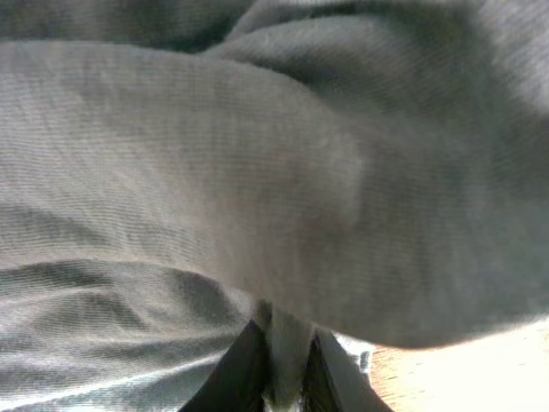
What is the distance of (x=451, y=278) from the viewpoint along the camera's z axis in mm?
75

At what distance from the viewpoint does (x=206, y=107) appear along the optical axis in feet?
0.209

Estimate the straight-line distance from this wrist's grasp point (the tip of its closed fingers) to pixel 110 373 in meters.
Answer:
0.046

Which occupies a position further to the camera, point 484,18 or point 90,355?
point 90,355

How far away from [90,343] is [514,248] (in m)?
0.099

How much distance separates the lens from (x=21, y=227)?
74 mm

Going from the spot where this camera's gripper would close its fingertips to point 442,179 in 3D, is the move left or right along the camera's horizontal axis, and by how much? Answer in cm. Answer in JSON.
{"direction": "right", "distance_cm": 3.1}

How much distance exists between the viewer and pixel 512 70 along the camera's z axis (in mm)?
69

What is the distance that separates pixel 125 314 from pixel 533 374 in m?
0.126

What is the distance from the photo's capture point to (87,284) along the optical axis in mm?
85

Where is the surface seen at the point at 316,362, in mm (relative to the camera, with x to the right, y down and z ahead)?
(9, 32, 75)

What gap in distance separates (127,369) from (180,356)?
1.4cm

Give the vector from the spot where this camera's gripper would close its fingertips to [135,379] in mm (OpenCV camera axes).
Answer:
(-41, 13, 8)

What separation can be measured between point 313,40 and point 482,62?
33 millimetres

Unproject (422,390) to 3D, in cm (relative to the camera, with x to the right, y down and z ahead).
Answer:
(4.7, 5.9, 11.7)

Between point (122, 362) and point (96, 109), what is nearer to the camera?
point (96, 109)

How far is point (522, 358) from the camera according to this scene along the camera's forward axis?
0.112m

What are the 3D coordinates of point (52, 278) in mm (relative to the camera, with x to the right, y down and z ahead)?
(-49, 16, 83)

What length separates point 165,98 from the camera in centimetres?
6.3

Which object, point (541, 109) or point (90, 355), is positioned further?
point (90, 355)

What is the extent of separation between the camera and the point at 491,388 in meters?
0.119

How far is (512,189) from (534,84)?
0.021 meters

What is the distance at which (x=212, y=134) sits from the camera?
0.064 metres

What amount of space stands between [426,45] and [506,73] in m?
0.017
